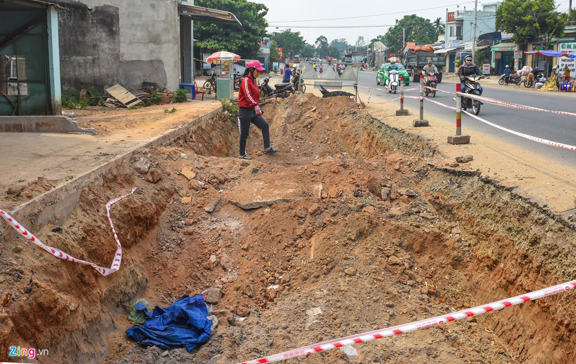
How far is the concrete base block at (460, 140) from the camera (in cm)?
825.8
